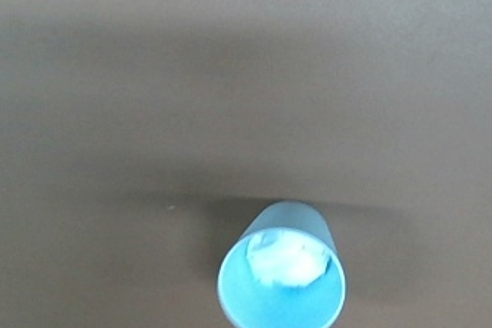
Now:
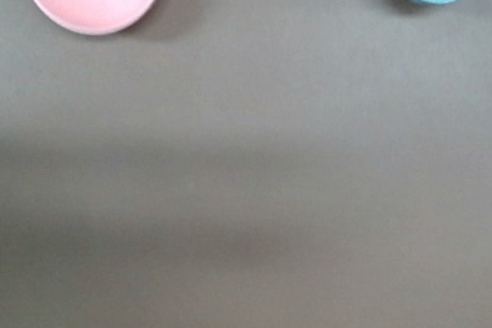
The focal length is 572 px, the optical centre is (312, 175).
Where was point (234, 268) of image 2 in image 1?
hidden
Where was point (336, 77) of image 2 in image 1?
[392, 59]
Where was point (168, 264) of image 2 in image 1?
[140, 310]
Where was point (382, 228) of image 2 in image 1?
[442, 277]
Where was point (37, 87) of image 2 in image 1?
out of view
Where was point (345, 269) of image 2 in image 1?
out of view
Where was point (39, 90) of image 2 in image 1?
out of view
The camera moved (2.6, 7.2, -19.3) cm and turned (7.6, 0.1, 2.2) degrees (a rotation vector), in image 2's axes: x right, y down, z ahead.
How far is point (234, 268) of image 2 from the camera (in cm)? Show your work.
Match in image 1: hidden, so can't triangulate
Depth by eye ≈ 61.7 cm
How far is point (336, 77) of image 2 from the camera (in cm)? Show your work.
Match in image 1: (392, 59)
Lens distortion: small
Corrected for the turn = (392, 59) rotated by (-7.6, -0.1, -2.2) degrees = (387, 133)
Shift in y = 133 − 77 = 56 px
Pixels from centre = 133 − 175 = -42 px
Depth = (focal length × move down − pixels from centre × move ahead) ÷ shift = (572 × 7.2 − (-42) × (-19.3)) ÷ 56 = (4118.4 − 810.6) ÷ 56 = 3307.8 ÷ 56 = 59.1 cm
